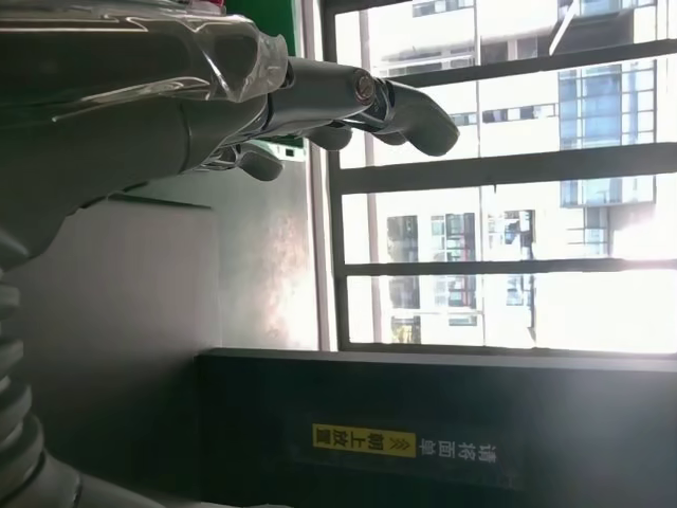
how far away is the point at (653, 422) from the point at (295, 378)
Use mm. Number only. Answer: 283
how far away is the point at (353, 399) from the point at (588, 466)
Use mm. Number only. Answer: 188
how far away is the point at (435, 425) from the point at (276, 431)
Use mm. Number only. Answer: 148
